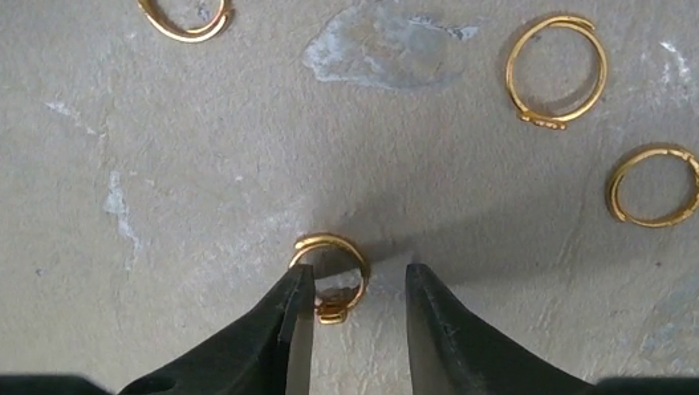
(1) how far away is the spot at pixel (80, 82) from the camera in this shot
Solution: 140 millimeters.
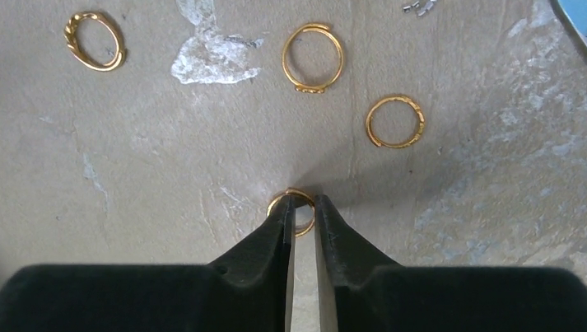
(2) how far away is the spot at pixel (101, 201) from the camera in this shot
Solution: 170 millimeters.
